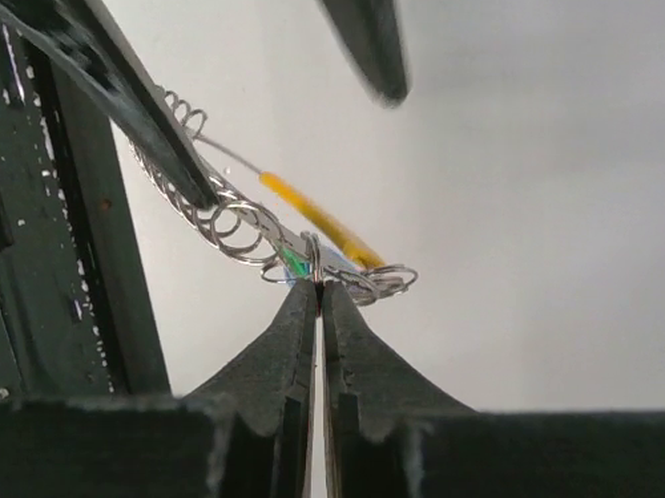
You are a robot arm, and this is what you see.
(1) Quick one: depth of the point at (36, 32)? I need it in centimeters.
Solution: Close to 8.8 cm.
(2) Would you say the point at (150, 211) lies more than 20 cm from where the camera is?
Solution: yep
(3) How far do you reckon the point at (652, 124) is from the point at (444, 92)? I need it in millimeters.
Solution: They're about 164 mm apart.
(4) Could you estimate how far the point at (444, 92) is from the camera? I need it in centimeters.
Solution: Maybe 39.7 cm.
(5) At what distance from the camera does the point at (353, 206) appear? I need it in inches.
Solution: It's about 16.2 in away.
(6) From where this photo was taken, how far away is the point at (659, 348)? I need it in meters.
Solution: The camera is 0.483 m from the point at (659, 348).
